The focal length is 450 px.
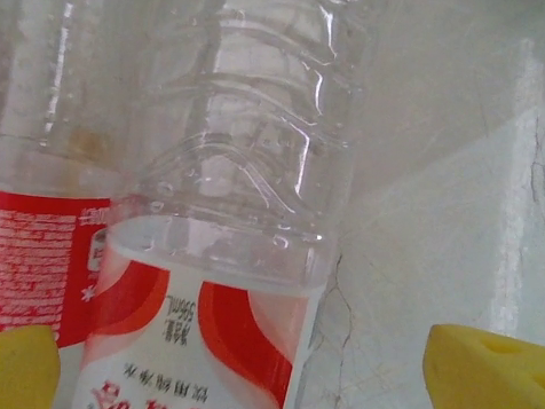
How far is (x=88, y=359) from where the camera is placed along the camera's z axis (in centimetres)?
11.1

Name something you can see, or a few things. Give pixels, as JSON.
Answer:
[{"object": "clear bottle", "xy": [220, 248]}]

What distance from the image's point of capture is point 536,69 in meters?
0.15

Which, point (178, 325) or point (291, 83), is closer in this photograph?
point (178, 325)

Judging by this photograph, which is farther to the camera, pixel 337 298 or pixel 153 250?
pixel 337 298

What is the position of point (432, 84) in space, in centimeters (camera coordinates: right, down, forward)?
(5.4, -4.1, 15.3)

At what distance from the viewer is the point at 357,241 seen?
0.524 ft

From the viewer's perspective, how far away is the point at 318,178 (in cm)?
15.8

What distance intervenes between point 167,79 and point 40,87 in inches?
1.73

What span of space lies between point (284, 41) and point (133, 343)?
0.11m

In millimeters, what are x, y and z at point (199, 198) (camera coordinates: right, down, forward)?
(-17, -1, 107)

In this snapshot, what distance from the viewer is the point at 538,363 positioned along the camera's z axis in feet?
0.25

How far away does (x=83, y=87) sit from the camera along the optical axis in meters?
0.13

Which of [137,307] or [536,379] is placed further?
[137,307]

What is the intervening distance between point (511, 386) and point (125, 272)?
78 millimetres

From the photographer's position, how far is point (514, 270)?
15.6 centimetres

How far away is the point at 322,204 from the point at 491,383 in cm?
9.1

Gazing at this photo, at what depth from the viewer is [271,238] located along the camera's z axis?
0.11 m
